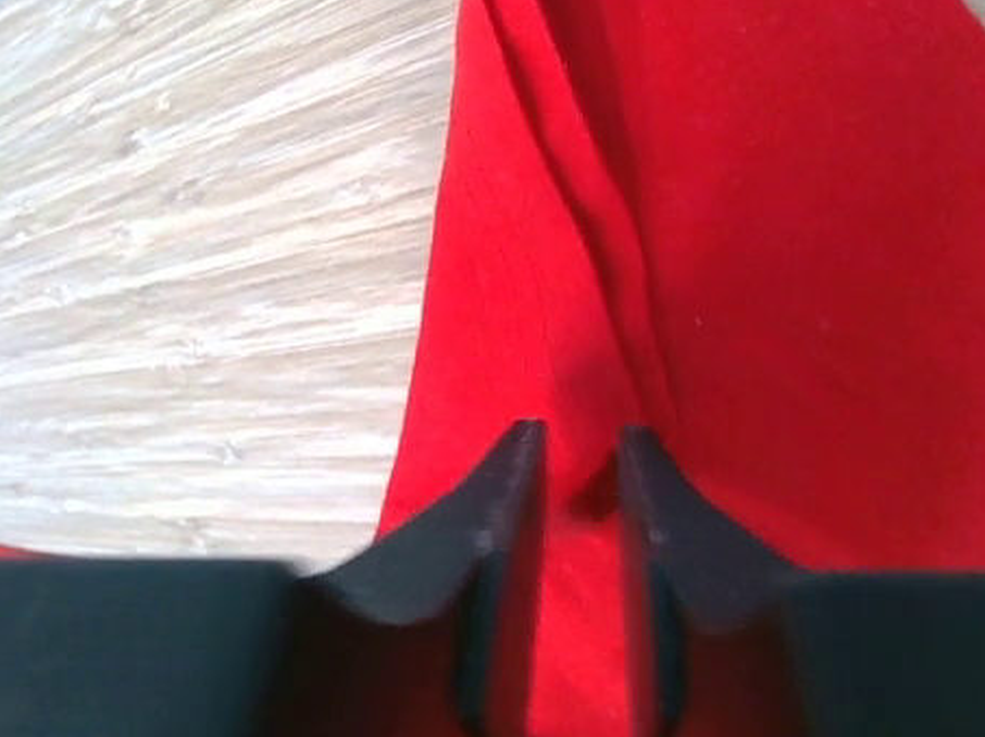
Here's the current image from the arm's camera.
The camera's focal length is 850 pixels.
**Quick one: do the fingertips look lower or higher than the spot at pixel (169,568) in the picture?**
The fingertips are higher in the picture.

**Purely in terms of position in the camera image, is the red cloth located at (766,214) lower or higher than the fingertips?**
The red cloth located at (766,214) is higher in the camera image.

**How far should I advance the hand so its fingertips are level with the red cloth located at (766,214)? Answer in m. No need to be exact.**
About 0.02m along the axis.

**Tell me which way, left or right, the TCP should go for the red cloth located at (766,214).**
Right, no doubt.

